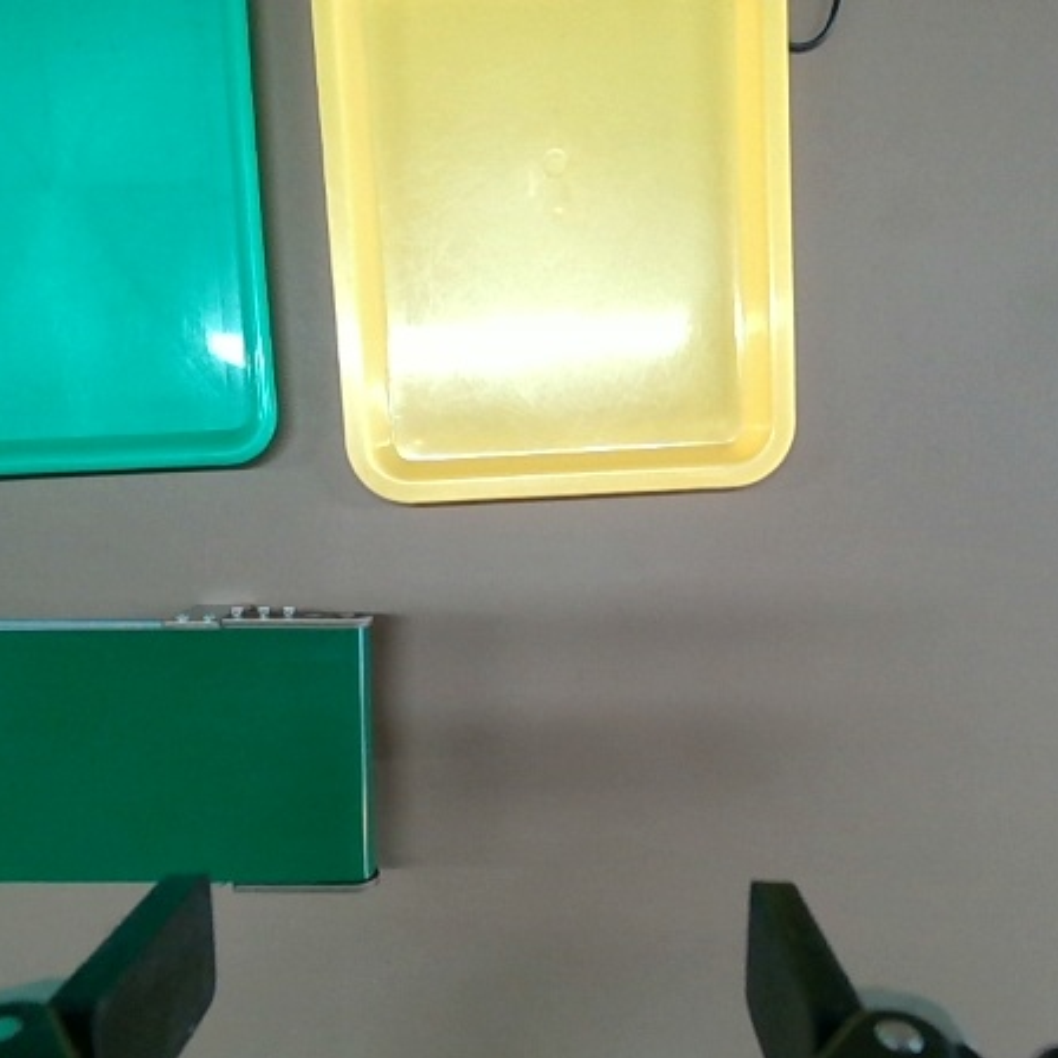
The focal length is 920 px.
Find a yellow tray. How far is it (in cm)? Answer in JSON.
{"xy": [560, 171], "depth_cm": 54.2}
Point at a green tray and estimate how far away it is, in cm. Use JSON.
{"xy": [36, 190], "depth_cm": 53.9}
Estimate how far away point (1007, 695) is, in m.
0.58
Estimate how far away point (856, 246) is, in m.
0.55
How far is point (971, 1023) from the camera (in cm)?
61.4
